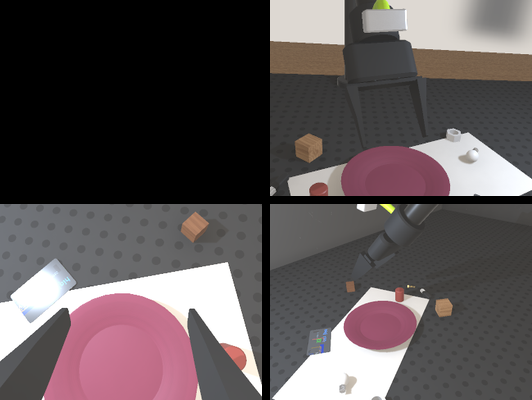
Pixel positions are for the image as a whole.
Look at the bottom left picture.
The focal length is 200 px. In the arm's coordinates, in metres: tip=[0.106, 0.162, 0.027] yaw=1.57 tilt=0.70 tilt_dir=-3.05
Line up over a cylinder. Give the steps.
Cylinder: at (236, 355)
Going straight down, the gripper lands at: (144, 319)
Offset right in the image ≈ 0.104 m
Offset up in the image ≈ -0.039 m
Image right, in the arm's axes = (cos(yaw), sin(yaw)) = (cos(1.57), sin(1.57)) = (0.001, 1.000)
Image up, in the arm's axes = (-sin(yaw), cos(yaw)) = (-1.000, 0.001)
Move = offset right × image right + offset up × image up = 0.104 × (0.001, 1.000) + (-0.039) × (-1.000, 0.001) = (0.039, 0.104) m
Target = tip + move = (0.106, 0.162) + (0.039, 0.104) = (0.145, 0.266) m
Length of the move = √(0.039² + 0.104²) = 0.111 m
Lined up already (within 0.02 m)? 0.111 ≥ 0.02, so no
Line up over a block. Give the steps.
Block: at (194, 227)
Going straight down, the gripper lands at: (144, 319)
Offset right in the image ≈ 0.068 m
Offset up in the image ≈ 0.123 m
Image right, in the arm's axes = (cos(yaw), sin(yaw)) = (cos(1.57), sin(1.57)) = (0.001, 1.000)
Image up, in the arm's axes = (-sin(yaw), cos(yaw)) = (-1.000, 0.001)
Move = offset right × image right + offset up × image up = 0.068 × (0.001, 1.000) + 0.123 × (-1.000, 0.001) = (-0.123, 0.068) m
Target = tip + move = (0.106, 0.162) + (-0.123, 0.068) = (-0.017, 0.230) m
Length of the move = √((-0.123)² + 0.068²) = 0.141 m
Lined up already (within 0.02 m)? 0.141 ≥ 0.02, so no
